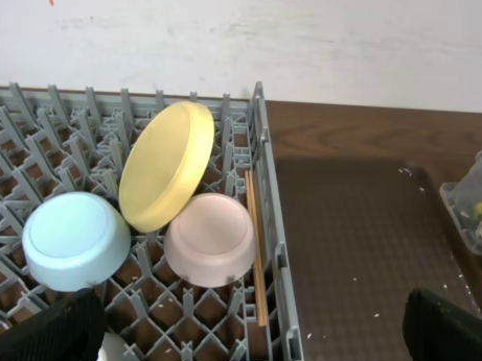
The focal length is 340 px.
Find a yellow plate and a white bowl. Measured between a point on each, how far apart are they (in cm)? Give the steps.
Yellow plate: at (168, 157), depth ≈ 40.1 cm
White bowl: at (75, 240), depth ≈ 37.0 cm
Gap in the image plane ≈ 13.4 cm
Depth gap = 40.1 - 37.0 = 3.1 cm
Distance = sqrt(gap in the image plane^2 + depth gap^2) = sqrt(13.4^2 + 3.1^2) = 13.8 cm
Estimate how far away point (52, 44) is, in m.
0.56
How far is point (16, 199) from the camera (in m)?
0.48
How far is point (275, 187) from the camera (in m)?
0.44
